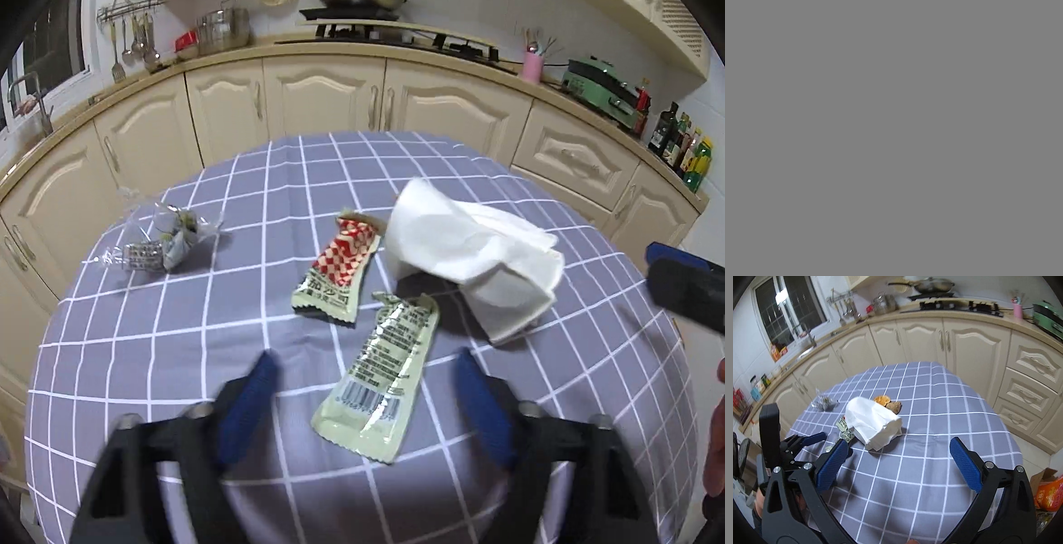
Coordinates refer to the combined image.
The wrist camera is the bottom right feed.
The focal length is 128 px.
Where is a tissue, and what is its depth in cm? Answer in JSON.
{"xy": [873, 422], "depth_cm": 17.5}
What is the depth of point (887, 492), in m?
0.14
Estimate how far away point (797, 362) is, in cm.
78.0
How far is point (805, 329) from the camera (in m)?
1.00
